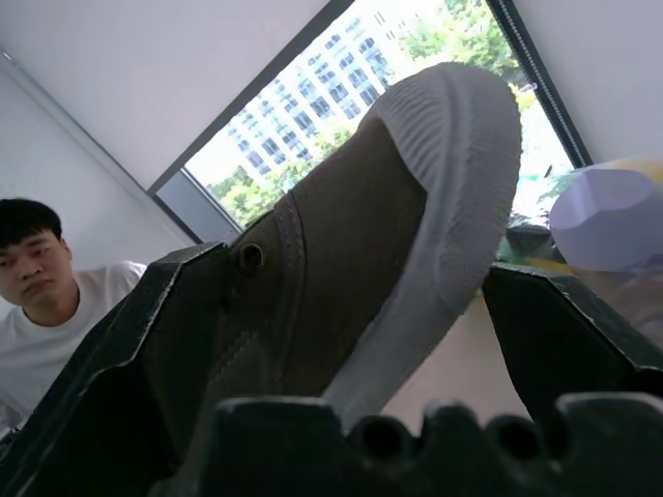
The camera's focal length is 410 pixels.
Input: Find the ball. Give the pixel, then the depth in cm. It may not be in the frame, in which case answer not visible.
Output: not visible
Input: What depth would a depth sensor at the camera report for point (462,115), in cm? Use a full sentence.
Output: Point (462,115) sits 8.3 cm from the camera.
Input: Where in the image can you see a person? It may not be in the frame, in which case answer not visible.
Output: (36,300)
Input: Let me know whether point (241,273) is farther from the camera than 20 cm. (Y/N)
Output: N
